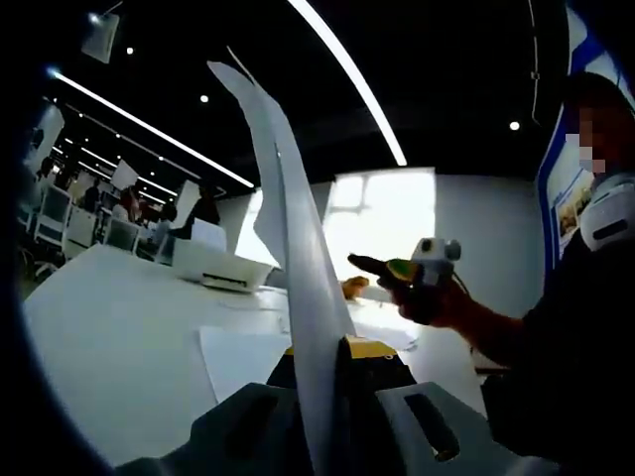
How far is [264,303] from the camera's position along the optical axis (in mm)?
659

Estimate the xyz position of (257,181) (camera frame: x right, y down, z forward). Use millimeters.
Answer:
(-1831, -1334, 4646)

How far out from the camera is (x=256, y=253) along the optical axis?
4109mm

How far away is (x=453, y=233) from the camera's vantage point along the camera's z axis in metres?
2.34

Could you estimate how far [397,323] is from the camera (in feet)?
2.59

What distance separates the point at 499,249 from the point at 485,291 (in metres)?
0.54

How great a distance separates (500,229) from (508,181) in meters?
0.75

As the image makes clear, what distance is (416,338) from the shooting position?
20.78 inches

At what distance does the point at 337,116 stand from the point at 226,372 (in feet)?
9.68

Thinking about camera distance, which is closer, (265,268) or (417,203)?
(265,268)

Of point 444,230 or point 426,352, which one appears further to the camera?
point 444,230

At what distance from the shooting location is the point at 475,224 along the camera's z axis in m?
2.21

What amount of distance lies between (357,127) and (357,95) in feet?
1.87

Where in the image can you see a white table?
[109, 337]

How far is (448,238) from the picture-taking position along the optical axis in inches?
92.87

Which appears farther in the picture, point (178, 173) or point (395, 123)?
point (178, 173)

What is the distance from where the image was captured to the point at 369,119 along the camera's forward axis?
246.2 cm

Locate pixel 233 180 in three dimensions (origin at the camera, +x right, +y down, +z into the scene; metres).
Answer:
(-2.581, -1.460, 4.803)
